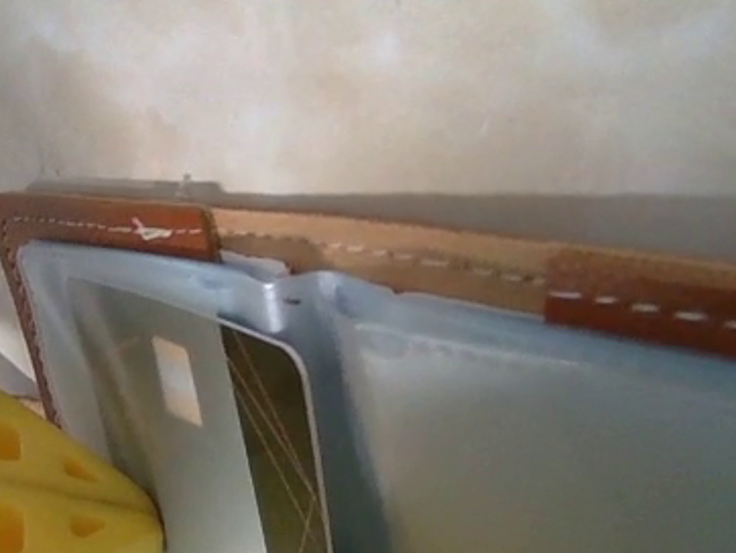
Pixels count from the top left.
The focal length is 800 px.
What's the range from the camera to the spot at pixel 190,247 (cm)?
roughly 9 cm
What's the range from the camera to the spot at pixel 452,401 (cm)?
roughly 7 cm
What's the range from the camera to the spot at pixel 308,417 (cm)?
roughly 8 cm
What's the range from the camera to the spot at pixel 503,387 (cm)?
roughly 6 cm
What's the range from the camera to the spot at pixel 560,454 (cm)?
roughly 6 cm
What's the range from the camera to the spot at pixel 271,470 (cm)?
roughly 8 cm
